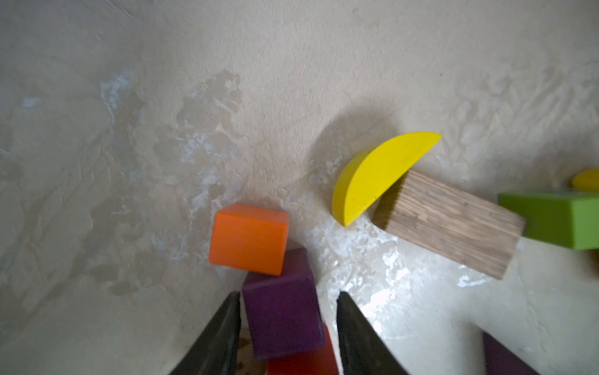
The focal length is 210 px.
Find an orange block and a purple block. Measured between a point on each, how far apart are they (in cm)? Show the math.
Orange block: pixel (250, 238), depth ~ 7.8 cm
Purple block: pixel (282, 312), depth ~ 7.8 cm
Gap in the image plane ~ 2.8 cm
Depth gap = 7.8 - 7.8 = 0.0 cm
Distance = sqrt(gap in the image plane**2 + depth gap**2) = sqrt(2.8**2 + 0.0**2) = 2.8 cm
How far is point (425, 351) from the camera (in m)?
0.108
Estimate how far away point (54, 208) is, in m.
0.105
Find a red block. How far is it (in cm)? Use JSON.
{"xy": [301, 362], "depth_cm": 8.1}
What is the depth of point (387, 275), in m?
0.106
